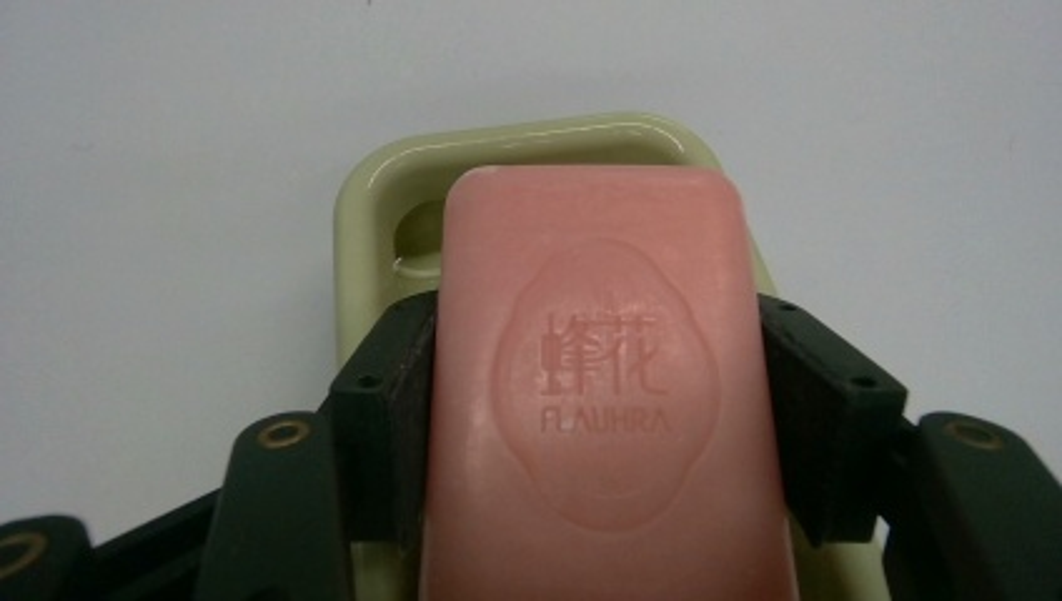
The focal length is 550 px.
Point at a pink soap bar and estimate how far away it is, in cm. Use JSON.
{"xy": [607, 484], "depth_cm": 6.7}
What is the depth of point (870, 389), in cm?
6.3
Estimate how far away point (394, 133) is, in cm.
16.2
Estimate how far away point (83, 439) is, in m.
0.122
